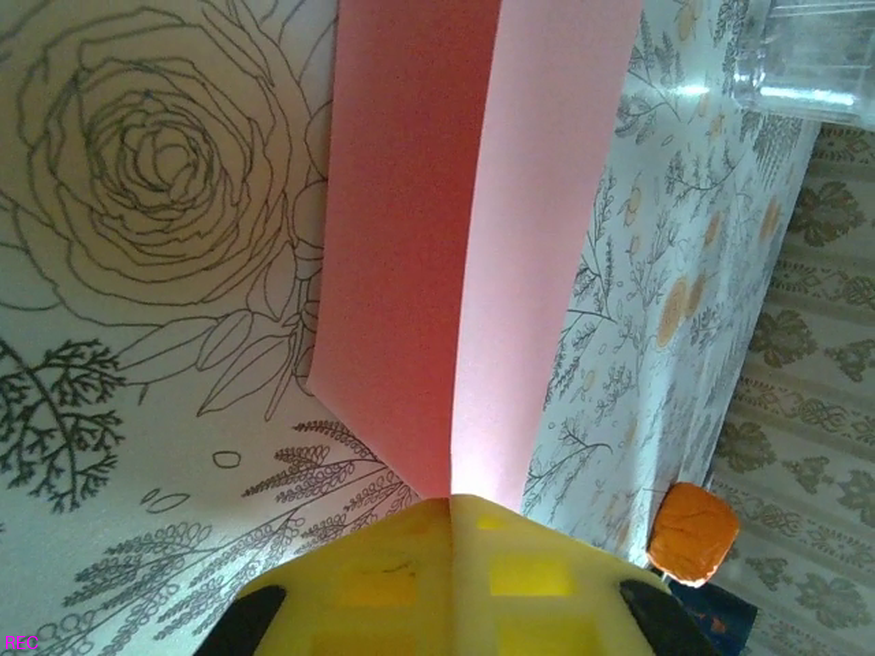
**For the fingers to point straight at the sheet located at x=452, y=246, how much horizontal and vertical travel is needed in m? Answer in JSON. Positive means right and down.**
{"right_m": 0.000, "down_m": -0.049}

